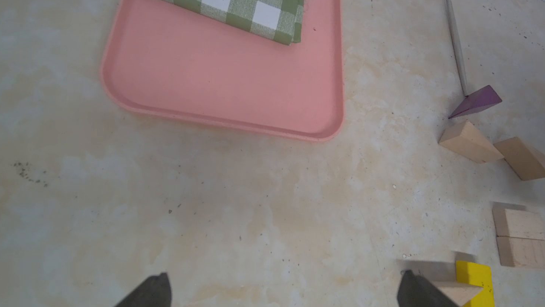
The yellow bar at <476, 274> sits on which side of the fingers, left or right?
Right!

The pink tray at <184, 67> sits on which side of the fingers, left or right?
Left!

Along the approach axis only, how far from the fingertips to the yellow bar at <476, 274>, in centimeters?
10 centimeters more.

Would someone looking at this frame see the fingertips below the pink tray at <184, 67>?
Yes.

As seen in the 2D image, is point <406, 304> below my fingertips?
Yes.

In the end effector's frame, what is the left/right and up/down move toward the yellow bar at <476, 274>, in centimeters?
Go 20 centimeters to the right and 13 centimeters down.

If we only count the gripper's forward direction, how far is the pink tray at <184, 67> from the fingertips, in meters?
Close to 0.17 meters.

